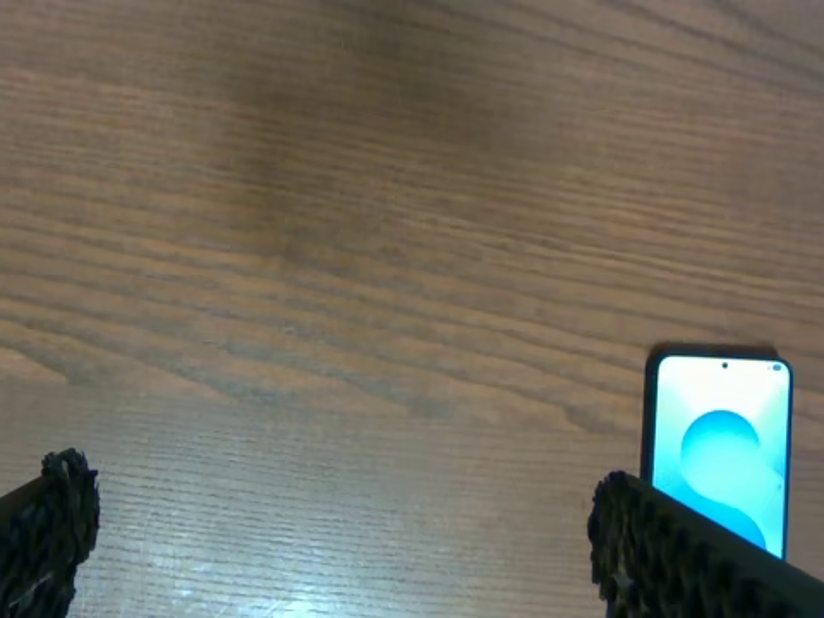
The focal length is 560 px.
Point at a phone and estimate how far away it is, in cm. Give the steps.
Location: (720, 387)
Edges: (643, 447), (790, 453)
Apparent size = √((790 - 643)² + (453 - 447)²) = 147 px
Actual size ≈ 7.6 cm
Depth = focal length · actual size / apparent size = 560 · 7.6 / 147 = 29.0 cm
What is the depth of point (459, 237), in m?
0.276
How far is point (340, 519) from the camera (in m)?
0.268
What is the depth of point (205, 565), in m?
0.262
